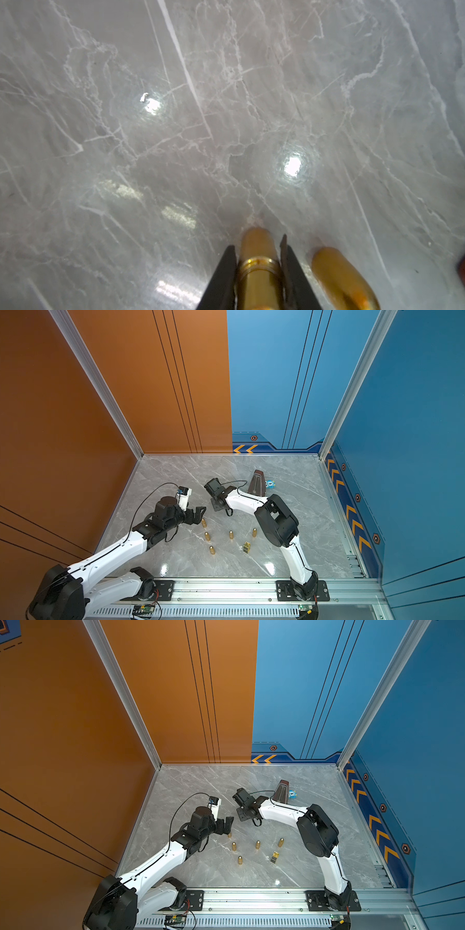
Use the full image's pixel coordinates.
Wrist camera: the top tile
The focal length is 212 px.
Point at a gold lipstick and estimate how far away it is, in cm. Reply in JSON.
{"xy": [257, 285], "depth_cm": 7.0}
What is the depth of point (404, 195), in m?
0.12
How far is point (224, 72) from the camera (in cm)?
12.2
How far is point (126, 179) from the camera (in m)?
0.12
